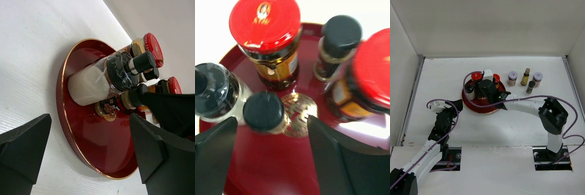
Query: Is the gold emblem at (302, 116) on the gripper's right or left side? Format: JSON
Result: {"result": "right"}
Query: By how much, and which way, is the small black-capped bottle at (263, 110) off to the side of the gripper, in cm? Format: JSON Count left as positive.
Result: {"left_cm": 0.8}
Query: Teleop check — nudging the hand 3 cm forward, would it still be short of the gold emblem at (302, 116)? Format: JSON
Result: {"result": true}
